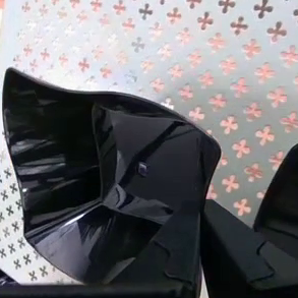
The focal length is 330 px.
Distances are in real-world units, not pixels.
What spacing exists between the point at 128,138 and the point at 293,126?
67 mm

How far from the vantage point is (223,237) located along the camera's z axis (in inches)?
2.97

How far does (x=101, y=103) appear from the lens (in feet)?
0.47

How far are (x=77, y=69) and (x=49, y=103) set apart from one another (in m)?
0.05

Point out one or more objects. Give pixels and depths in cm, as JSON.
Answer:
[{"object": "glossy black plate", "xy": [110, 179], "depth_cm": 15.2}]

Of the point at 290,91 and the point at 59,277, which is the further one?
the point at 59,277

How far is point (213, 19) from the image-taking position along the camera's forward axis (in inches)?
5.60

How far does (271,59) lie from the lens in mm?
130

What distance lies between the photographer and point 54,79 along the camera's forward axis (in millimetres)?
198

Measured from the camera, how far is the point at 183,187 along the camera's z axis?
134mm

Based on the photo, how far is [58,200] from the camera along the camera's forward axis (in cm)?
15.5

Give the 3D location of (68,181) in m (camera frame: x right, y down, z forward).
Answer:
(-0.036, 0.015, 0.154)

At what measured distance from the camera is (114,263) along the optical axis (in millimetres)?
145

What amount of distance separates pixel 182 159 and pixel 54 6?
0.417ft

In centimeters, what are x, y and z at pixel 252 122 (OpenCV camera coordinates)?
(4.3, -1.1, 13.4)

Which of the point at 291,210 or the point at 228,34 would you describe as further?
the point at 228,34

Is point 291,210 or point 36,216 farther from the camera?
point 36,216
